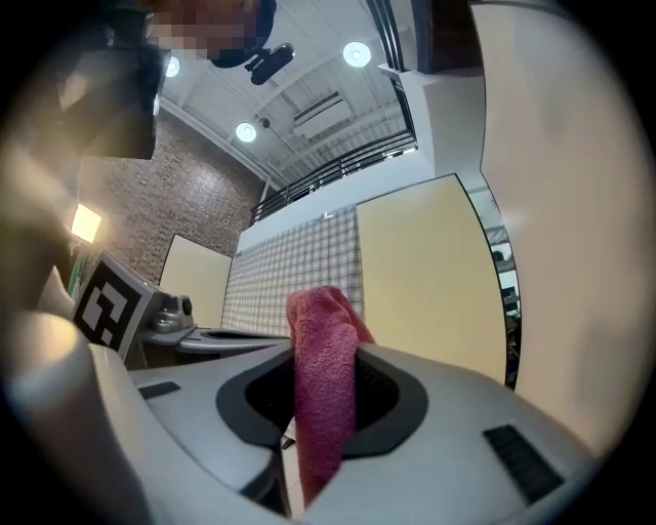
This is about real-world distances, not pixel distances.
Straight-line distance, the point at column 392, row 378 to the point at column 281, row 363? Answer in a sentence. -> The distance is about 57 millimeters.
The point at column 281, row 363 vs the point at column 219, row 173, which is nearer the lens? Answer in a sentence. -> The point at column 281, row 363 is closest.
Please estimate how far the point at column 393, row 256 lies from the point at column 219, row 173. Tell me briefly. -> Estimated: 4619 millimeters.
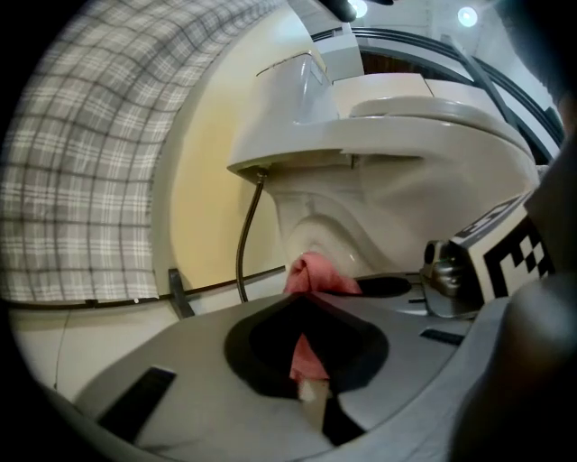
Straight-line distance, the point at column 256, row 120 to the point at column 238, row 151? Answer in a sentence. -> The distance is about 64 millimeters.
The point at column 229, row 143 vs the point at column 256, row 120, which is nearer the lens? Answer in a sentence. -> The point at column 256, row 120 is closest.
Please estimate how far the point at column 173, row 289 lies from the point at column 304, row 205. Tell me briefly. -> Estimated: 354 millimeters.
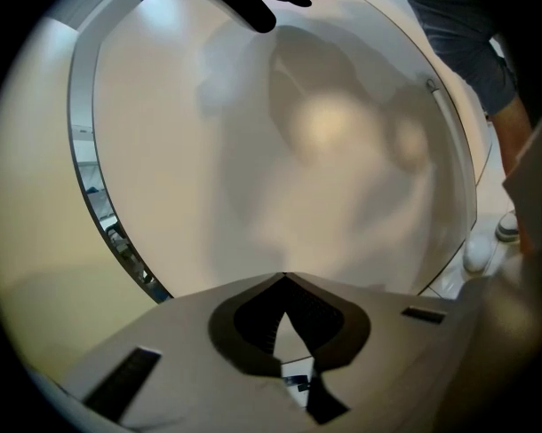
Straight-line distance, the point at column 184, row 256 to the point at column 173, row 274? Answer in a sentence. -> The distance is about 62 millimeters.
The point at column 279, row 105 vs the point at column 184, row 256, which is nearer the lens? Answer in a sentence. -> The point at column 279, row 105 is closest.
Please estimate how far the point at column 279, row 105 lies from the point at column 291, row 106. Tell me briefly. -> Estimated: 15 millimeters.
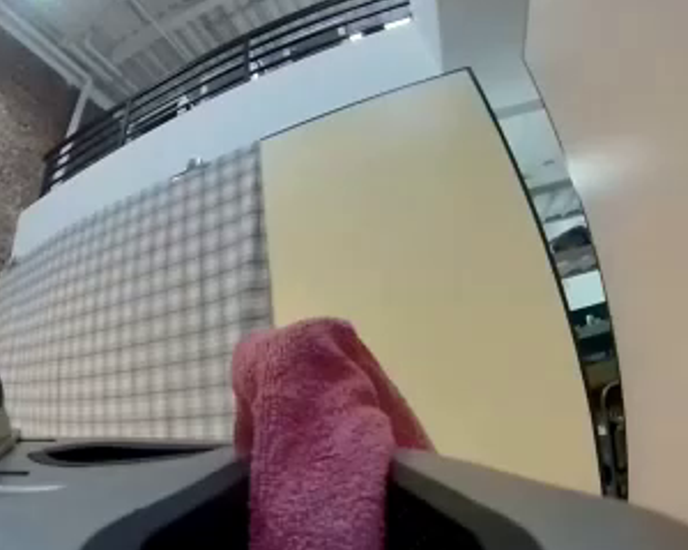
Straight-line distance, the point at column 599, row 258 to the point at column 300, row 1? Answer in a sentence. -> The distance is about 4398 millimeters.
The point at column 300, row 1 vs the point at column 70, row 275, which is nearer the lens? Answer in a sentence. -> The point at column 70, row 275 is closest.
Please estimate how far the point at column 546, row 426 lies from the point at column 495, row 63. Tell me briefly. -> Estimated: 1632 millimeters.
